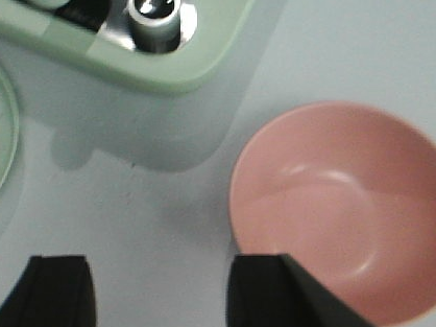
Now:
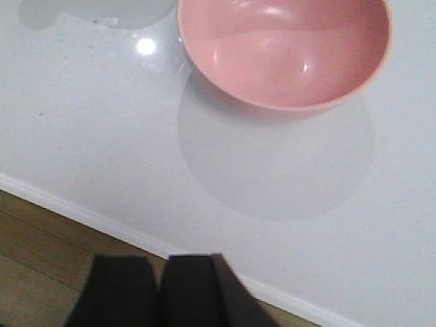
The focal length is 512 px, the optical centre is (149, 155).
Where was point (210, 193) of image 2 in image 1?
out of view
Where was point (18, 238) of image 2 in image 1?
hidden
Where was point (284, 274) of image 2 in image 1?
out of view
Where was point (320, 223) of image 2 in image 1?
out of view
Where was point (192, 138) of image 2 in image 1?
hidden
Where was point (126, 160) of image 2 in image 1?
out of view
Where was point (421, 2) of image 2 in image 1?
out of view
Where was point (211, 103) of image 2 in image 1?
hidden
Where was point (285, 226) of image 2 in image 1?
out of view
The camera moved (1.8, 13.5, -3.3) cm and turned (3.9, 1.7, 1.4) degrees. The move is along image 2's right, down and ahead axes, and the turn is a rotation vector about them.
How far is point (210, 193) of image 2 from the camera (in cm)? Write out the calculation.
Same point in image 1: out of view, so can't triangulate
Estimated depth ≈ 34.4 cm
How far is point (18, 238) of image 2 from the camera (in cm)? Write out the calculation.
Same point in image 1: hidden, so can't triangulate
Estimated depth ≈ 116.3 cm
